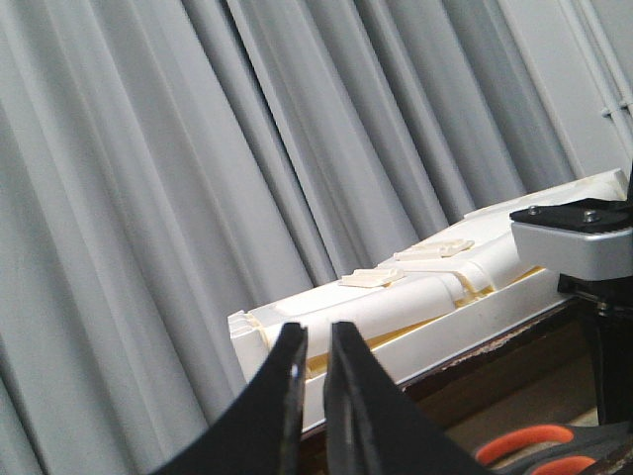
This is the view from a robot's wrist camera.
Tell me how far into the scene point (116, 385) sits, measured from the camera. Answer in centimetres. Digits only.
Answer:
80.2
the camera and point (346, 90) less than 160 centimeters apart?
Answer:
yes
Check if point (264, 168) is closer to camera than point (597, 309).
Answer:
no
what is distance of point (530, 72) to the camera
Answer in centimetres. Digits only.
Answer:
110.0
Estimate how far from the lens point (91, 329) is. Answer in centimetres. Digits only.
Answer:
81.0
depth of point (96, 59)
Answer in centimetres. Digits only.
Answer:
84.3
